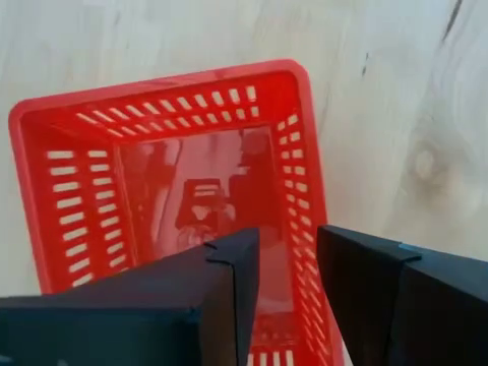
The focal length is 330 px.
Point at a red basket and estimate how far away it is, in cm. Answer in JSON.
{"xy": [167, 162], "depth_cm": 17.9}
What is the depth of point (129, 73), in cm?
17.4
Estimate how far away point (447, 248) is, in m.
0.189
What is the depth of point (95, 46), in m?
0.173
